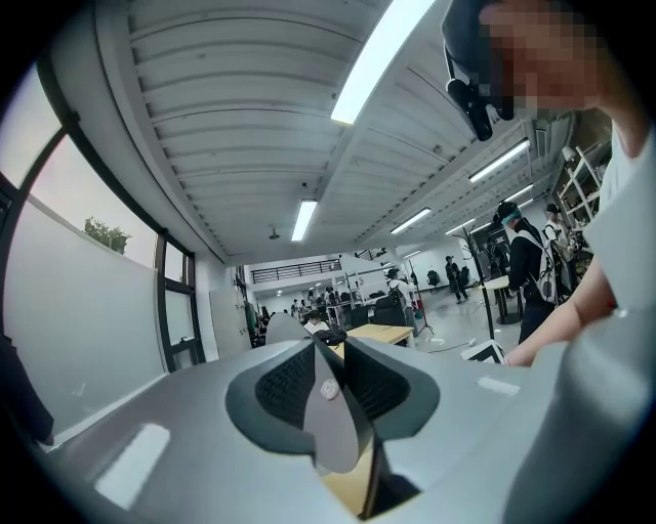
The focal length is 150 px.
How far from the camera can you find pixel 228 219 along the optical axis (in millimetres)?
2250

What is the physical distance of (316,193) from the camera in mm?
2197

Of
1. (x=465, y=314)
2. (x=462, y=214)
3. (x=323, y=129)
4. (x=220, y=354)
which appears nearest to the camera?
(x=323, y=129)

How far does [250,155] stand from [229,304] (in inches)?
88.34

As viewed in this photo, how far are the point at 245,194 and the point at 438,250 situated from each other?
5456mm

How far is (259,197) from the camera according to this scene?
1.992m

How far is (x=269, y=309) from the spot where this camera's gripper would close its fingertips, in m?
4.923

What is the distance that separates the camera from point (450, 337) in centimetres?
236.1

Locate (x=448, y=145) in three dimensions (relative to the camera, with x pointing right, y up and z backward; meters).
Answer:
(1.723, 1.670, -1.553)

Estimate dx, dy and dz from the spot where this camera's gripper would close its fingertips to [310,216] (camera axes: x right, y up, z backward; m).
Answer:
(-0.252, 0.711, -2.028)

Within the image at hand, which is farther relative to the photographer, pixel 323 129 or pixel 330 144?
pixel 330 144

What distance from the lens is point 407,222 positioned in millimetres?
3294

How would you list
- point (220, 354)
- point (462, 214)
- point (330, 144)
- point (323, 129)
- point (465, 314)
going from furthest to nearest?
point (462, 214) → point (465, 314) → point (220, 354) → point (330, 144) → point (323, 129)

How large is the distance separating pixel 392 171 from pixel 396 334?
7.394 feet

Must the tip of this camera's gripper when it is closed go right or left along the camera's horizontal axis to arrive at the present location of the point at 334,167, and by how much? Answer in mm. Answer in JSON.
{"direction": "right", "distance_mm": 76}

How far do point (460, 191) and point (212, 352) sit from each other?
599.3cm

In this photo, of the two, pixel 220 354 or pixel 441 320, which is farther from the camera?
pixel 441 320

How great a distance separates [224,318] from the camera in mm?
2210

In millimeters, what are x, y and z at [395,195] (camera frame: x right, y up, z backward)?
(1310, 1294, -2724)

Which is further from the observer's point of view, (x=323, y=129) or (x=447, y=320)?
(x=447, y=320)

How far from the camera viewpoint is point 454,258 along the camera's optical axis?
4132mm

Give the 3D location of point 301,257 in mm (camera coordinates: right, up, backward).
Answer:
(-688, 144, -4156)

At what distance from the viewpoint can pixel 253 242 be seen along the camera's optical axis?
128.64 inches

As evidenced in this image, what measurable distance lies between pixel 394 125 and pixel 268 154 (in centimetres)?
139.0

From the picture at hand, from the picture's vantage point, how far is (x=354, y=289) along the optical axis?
13.693ft

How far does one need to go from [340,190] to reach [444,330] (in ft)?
11.606

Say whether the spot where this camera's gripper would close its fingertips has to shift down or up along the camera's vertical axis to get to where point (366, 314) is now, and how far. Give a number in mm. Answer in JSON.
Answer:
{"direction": "down", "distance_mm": 1184}
